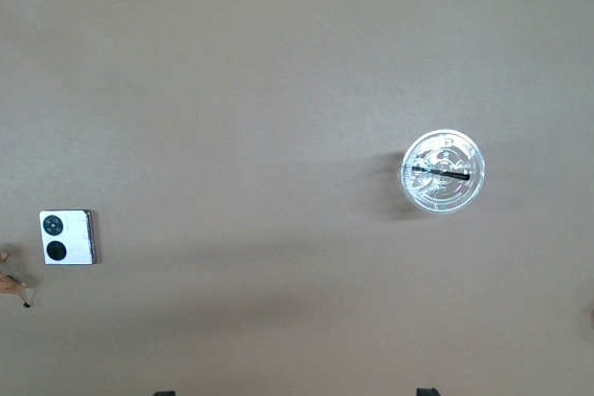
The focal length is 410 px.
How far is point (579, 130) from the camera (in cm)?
59.2
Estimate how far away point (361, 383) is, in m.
0.67
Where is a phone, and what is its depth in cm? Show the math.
Pixel: (66, 231)
Edges: (66, 211), (69, 264)
Apparent span = sqrt((69 - 66)^2 + (264 - 211)^2) = 53 px
Actual span ≈ 8.3 cm
Distance from the camera = focal length * actual span / apparent span = 410 * 8.3 / 53 = 64.2 cm
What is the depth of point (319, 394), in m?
0.68
